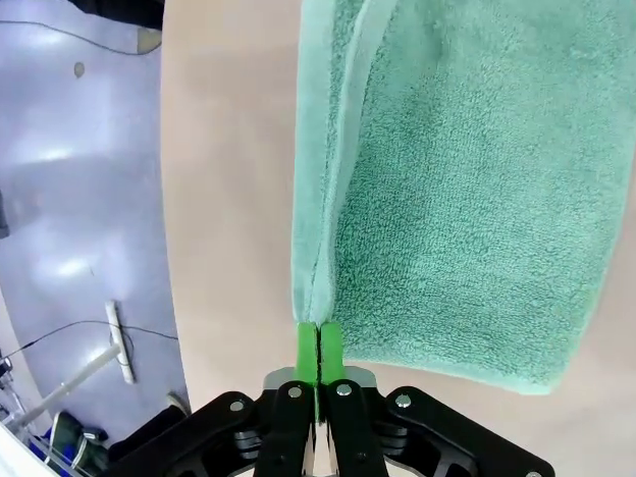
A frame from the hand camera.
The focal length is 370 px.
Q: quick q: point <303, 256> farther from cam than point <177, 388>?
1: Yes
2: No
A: 2
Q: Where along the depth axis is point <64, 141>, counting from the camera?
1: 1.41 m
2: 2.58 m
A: 1
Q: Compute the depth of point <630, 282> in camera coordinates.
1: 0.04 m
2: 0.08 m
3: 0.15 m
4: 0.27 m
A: 3
